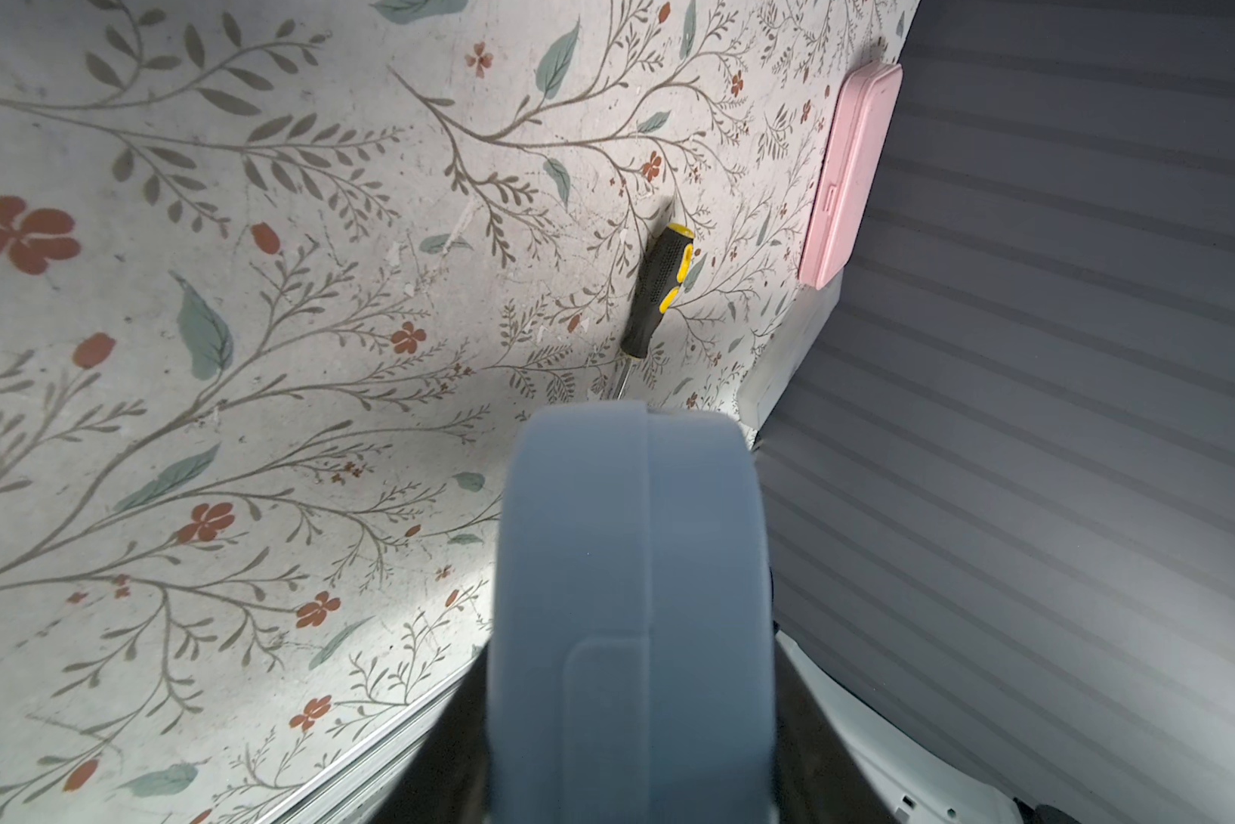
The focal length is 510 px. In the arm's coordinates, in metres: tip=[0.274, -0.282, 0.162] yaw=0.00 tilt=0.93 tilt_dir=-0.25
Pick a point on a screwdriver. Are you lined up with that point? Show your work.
Screwdriver: at (666, 261)
Where the gripper would land, going straight down: (268, 358)
Gap right in the image ≈ 0.198 m
Gap up in the image ≈ -0.041 m (measured in the arm's xy plane; from this camera angle, the point appears above the landing spot)
Image right, in the arm's axes = (cos(yaw), sin(yaw)) = (cos(0.00), sin(0.00)) = (1.000, 0.000)
Image up, in the arm's axes = (-sin(yaw), cos(yaw)) = (0.000, 1.000)
Move = gap right * image right + gap up * image up = 0.198 * (1.000, 0.000) + (-0.041) * (0.000, 1.000) = (0.198, -0.041) m
Target = tip + move = (0.274, -0.282) + (0.198, -0.041) = (0.472, -0.323) m
Length of the move = sqrt(0.198^2 + (-0.041)^2) = 0.202 m
Lined up (within 0.02 m)? 0.202 >= 0.02, so no
